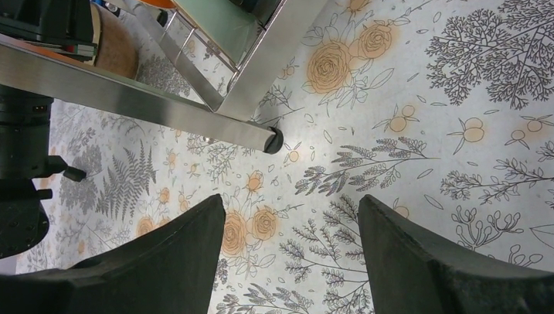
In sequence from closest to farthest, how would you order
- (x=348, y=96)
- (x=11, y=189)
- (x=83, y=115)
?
(x=348, y=96), (x=11, y=189), (x=83, y=115)

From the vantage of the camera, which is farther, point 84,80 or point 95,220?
point 95,220

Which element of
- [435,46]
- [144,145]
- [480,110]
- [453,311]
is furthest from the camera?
[144,145]

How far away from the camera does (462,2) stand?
0.684 feet

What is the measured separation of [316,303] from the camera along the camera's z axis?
0.248 m

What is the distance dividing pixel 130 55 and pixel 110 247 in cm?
25.3

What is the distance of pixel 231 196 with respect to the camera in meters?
0.319

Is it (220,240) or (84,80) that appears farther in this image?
(84,80)

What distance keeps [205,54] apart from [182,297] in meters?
0.320

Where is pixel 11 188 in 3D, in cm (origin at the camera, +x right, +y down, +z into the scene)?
(-23.3, 2.8, 30.2)

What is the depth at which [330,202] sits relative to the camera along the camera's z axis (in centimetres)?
25.2

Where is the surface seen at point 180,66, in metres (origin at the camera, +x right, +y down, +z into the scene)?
(-0.081, -0.076, 0.287)

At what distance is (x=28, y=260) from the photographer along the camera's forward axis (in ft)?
2.096

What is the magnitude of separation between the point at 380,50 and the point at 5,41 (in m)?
0.214

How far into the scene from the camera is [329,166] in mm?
256

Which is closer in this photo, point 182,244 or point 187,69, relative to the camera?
point 182,244

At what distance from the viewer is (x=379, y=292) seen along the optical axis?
11.4 centimetres

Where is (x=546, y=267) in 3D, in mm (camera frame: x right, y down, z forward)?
(141, 58, 166)

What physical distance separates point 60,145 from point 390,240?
0.662m

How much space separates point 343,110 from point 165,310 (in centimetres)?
20.1

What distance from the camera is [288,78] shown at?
293mm

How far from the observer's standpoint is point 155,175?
1.325ft

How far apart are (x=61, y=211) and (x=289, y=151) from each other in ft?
1.572
